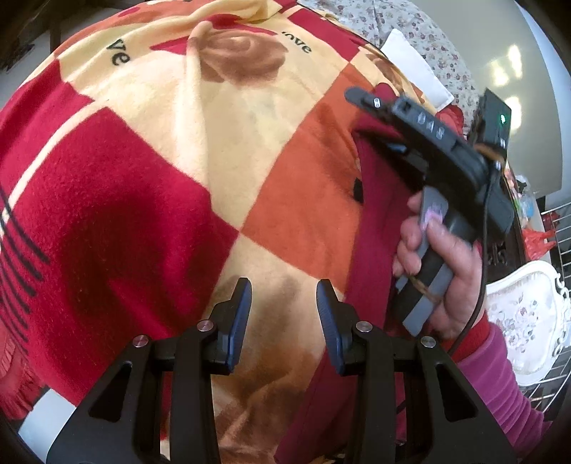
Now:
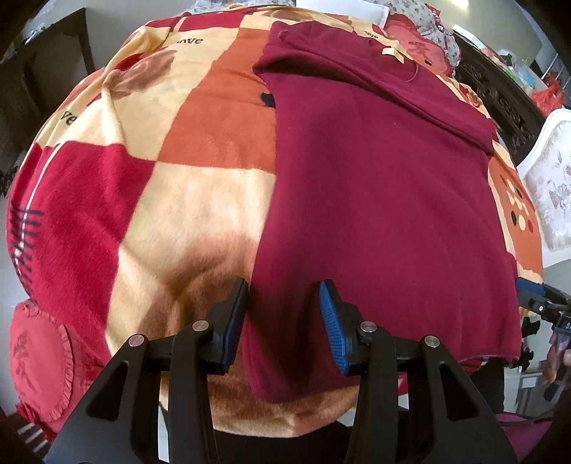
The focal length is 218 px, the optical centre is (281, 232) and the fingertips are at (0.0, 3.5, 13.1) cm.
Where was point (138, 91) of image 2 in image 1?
[233, 84]
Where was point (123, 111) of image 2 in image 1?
[209, 108]
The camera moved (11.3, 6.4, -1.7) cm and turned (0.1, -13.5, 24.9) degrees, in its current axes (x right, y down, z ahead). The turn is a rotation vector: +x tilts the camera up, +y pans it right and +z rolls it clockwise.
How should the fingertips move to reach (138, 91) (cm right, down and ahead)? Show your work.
Match in image 1: (233, 84)
Lens distortion: too large to triangulate
Estimated depth ≈ 17.1 cm
Right of the camera ≈ -16.4 cm
Down from the camera ≈ -16.1 cm
From the fingertips = (right, down, depth) − fingertips = (-16.4, -16.1, 17.1) − (0.0, 3.5, 13.1) = (-16.4, -19.6, 4.0) cm
If I closed now, would that point be between the fingertips? no
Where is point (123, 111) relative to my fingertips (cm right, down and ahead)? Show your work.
Match in image 1: (209, 108)
Lens distortion: too large to triangulate
Estimated depth ≈ 15.5 cm
Right of the camera ≈ -16.4 cm
Down from the camera ≈ -12.4 cm
From the fingertips = (right, down, depth) − fingertips = (-16.4, -12.4, 15.5) − (0.0, 3.5, 13.1) = (-16.4, -15.9, 2.4) cm
If I closed now, would that point be between the fingertips? no
